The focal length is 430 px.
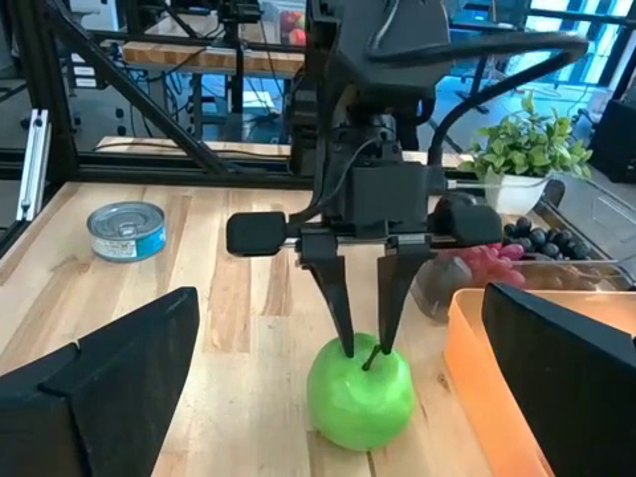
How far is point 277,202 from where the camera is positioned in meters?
0.638

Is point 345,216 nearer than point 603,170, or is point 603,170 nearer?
point 345,216

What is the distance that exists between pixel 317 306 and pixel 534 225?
0.392 m

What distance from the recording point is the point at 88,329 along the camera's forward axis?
0.394 m

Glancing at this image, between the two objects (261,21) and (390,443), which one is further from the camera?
(261,21)

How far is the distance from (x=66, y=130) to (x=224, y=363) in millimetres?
425

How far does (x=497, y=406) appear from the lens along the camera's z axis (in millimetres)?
307

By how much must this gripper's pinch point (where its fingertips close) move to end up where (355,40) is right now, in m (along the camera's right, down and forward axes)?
(0.011, -0.120, 0.112)

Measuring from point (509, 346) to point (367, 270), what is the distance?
0.421 m

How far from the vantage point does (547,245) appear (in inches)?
18.90

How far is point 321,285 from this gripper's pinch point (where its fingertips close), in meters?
0.195

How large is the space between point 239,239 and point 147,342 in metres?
0.198

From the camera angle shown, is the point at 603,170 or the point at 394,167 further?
the point at 603,170

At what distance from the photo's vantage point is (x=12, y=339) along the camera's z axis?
37.3 centimetres

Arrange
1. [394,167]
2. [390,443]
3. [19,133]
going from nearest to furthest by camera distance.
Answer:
1. [394,167]
2. [390,443]
3. [19,133]

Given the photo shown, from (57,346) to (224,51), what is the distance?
1376mm

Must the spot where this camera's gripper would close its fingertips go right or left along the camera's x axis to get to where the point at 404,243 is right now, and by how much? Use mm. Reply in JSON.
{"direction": "right", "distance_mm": 50}

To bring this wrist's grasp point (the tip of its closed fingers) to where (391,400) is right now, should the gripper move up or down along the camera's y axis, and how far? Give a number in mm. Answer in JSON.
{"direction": "down", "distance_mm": 91}

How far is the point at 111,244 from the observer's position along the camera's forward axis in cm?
47.0

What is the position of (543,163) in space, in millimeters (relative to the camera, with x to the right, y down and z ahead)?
(309, -102, 590)

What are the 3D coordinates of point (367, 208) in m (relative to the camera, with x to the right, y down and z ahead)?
(0.029, -0.018, 0.255)

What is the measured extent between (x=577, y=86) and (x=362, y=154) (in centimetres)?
507.9

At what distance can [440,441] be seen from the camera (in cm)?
33.7

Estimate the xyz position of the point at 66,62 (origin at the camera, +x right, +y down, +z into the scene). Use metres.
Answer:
(-0.361, -0.252, 0.606)

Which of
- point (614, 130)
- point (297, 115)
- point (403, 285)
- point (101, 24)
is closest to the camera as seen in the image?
point (403, 285)

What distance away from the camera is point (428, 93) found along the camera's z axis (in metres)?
0.235

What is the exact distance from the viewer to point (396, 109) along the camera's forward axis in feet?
0.847
